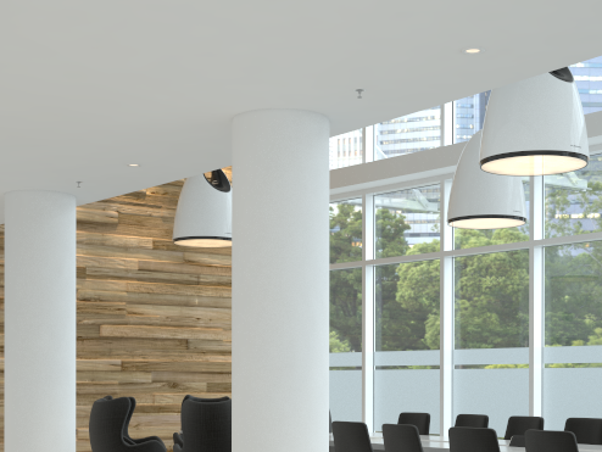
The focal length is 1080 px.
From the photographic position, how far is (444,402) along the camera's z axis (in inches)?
597

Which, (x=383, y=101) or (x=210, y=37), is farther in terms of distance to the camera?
(x=383, y=101)

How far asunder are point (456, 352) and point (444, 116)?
337cm

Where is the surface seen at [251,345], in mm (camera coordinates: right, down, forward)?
(-322, 775, 7012)

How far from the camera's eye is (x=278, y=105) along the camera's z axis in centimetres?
710

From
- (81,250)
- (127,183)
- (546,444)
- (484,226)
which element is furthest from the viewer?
(81,250)

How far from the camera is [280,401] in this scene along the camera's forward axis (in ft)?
22.6

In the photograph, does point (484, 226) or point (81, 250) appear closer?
point (484, 226)

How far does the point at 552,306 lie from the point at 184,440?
17.2 ft

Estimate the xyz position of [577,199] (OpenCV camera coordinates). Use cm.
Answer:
(354, -34, 1402)

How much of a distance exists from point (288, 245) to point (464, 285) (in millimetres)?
8644

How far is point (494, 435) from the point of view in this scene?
8.32 m

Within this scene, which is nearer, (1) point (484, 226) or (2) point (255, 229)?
(2) point (255, 229)

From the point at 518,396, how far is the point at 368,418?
2812mm

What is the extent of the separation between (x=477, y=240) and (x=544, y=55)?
9363 millimetres

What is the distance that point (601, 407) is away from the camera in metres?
13.3

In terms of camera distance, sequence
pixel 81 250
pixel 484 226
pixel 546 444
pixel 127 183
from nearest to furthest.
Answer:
pixel 546 444 → pixel 127 183 → pixel 484 226 → pixel 81 250

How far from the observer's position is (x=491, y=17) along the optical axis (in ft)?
17.8

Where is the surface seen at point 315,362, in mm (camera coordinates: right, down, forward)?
(91, 890, 7033)

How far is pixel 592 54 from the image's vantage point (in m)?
6.00

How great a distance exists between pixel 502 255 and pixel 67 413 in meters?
7.05

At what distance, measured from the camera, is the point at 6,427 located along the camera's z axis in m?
9.98

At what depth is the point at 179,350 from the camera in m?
16.7
